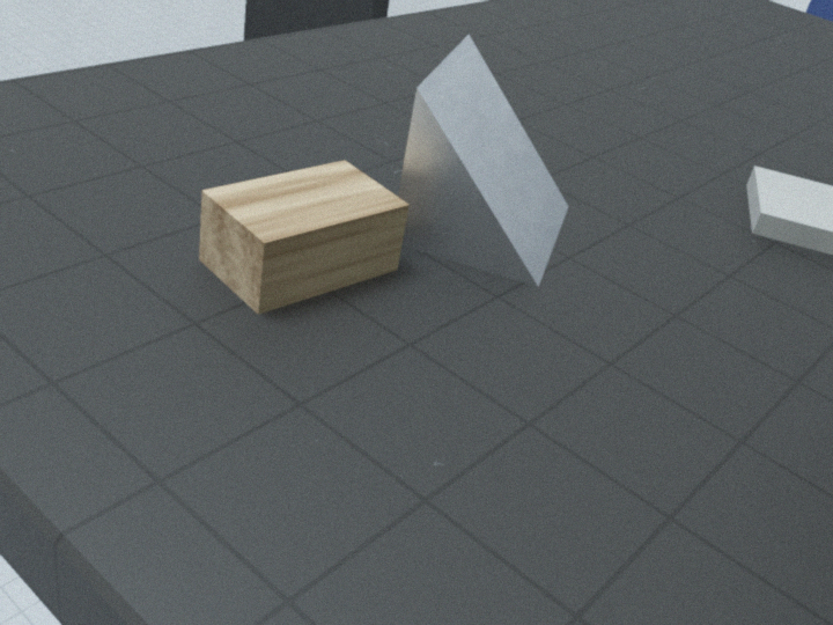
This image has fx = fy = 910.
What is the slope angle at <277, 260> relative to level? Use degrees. Approx. 90°.
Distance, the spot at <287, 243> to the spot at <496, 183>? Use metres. Approx. 0.083 m.
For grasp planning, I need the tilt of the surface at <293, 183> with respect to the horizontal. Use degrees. Approx. 0°.
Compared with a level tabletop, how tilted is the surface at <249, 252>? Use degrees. Approx. 90°.
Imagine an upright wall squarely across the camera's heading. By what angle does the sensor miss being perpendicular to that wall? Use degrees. Approx. 56°.
